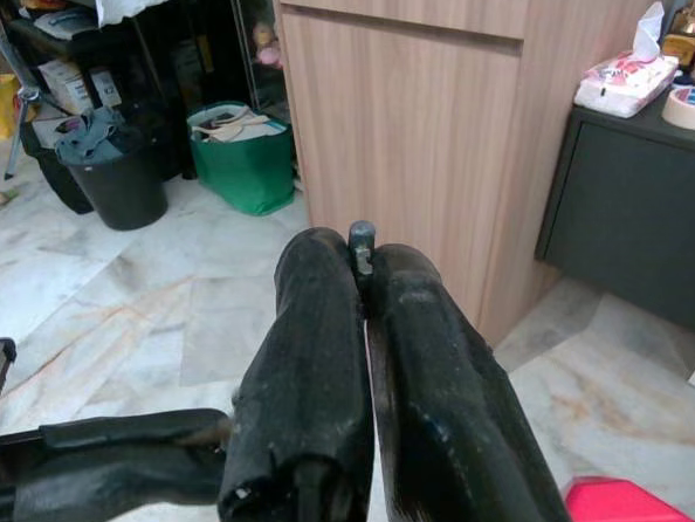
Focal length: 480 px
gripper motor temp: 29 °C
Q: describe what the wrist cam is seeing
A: Two black gripper fingers point toward a light wood cabinet on a marble-look floor, with bins on the left and a dark cabinet holding tissues on the right.
Q: Quick one: depth of the point at column 312, row 49, in centimetres?
A: ~94.3 centimeters.
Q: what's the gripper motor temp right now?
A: 29 °C
Q: How far into the scene is the point at column 415, row 252, counting from the camera, in centimetres?
A: ~9.3 centimeters.
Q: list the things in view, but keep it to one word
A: Cabinets, bins, tissues, tape, gripper.
Q: distance from camera to the point at column 634, row 20, in centimetres?
A: ~81.0 centimeters.
Q: Depth reading at the small dark nub at column 363, row 237, in centimetres?
A: ~9.5 centimeters.
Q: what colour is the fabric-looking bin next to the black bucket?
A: It's green.
